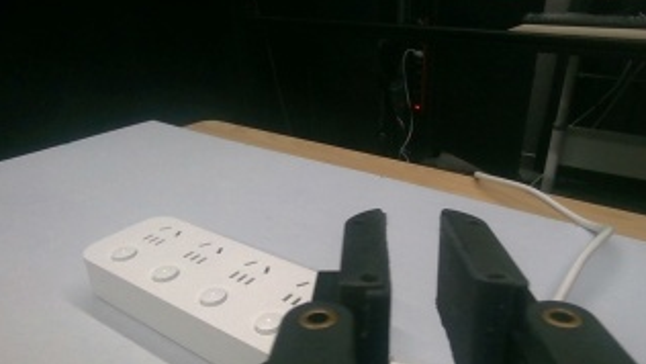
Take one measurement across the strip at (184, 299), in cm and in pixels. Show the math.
Real span ≈ 7.8 cm
Edges: (166, 336), (217, 234)
Apparent span = √((217 − 166)² + (336 − 234)²) = 114 px
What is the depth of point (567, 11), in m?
1.566
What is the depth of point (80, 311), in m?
0.291
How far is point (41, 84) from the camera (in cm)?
108.3
